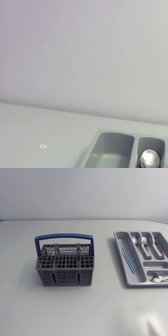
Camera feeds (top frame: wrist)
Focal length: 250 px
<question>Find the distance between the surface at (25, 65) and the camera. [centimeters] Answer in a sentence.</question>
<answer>The z-distance from the camera to the surface at (25, 65) is 87.7 centimeters.</answer>
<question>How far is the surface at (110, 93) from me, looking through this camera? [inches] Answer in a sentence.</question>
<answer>Seen from the camera, the surface at (110, 93) lies at a depth of 31.9 inches.</answer>
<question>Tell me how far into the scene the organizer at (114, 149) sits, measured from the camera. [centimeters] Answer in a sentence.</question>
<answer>In camera coordinates, the organizer at (114, 149) has a depth of 53.9 centimeters.</answer>
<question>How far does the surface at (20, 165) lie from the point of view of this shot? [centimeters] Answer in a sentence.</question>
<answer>The depth of the surface at (20, 165) is 49.7 centimeters.</answer>
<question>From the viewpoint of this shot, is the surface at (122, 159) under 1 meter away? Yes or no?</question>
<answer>yes</answer>
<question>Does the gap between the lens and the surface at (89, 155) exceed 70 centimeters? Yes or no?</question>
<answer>no</answer>
